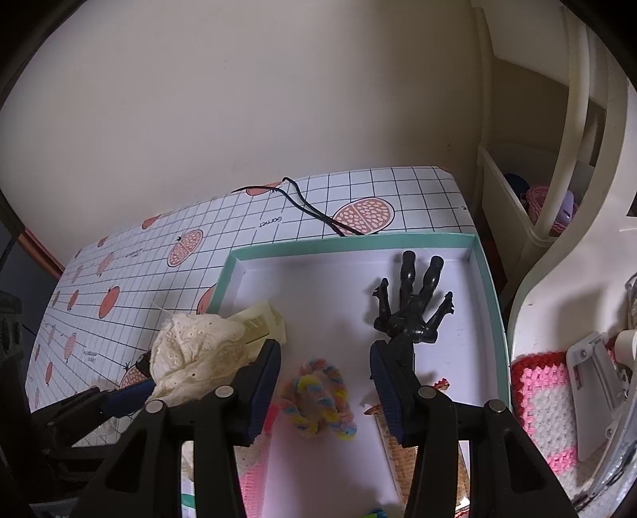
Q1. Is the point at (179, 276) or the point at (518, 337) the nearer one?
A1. That would be the point at (518, 337).

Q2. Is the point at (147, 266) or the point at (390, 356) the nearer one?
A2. That would be the point at (390, 356).

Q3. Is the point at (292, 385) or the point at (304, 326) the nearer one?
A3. That would be the point at (292, 385).

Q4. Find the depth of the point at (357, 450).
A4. Close to 13.5 centimeters.

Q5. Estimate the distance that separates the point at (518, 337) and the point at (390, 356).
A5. About 13.4 centimeters apart.

